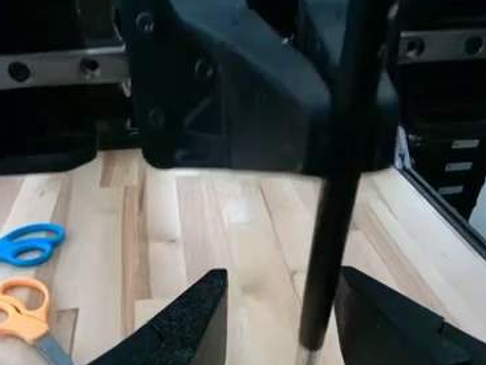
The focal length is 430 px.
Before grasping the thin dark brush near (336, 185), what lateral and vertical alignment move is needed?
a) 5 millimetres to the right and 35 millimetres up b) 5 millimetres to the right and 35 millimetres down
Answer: a)
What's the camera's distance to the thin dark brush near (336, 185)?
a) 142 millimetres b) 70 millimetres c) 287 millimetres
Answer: b)
